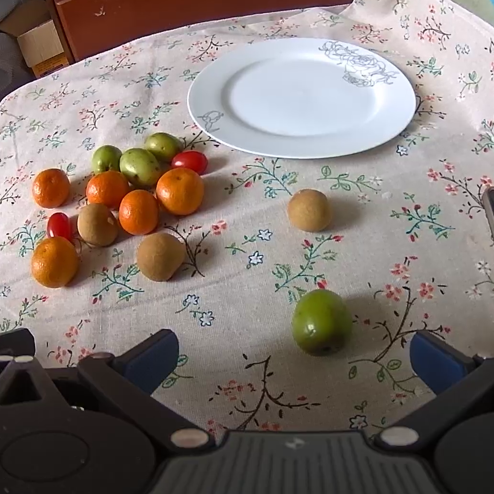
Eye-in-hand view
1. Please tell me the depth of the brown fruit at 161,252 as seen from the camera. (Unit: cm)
It's about 19.5 centimetres away.
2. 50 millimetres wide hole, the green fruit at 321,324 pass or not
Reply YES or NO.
YES
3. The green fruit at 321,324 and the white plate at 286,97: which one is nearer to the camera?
The green fruit, it seems.
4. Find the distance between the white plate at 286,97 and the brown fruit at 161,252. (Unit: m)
Estimated: 0.191 metres.
